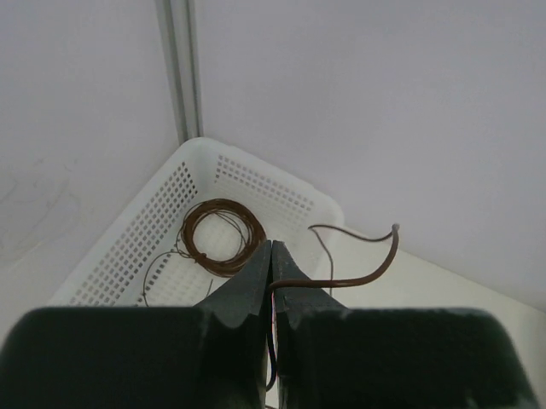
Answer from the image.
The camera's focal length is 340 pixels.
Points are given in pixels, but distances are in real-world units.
The distance from the spot at pixel (92, 262) to the spot at pixel (142, 52) is 25.0 cm.
From where the picture was taken, the spot at pixel (144, 203) is about 45.3 cm away.
Seen from the camera, the spot at pixel (411, 56) lies at a depth of 30.4 cm.
The camera is separated from the spot at pixel (142, 52) by 35.1 cm.
Looking through the camera, the spot at pixel (490, 153) is about 35.3 cm away.
In the real scene, the spot at pixel (144, 203) and the spot at pixel (38, 296) are separated by 16.0 cm, point to point.
The straight-line distance between the spot at pixel (411, 56) and the spot at pixel (133, 132) is 31.2 cm.
The spot at pixel (133, 132) has a depth from the camera of 39.8 cm.
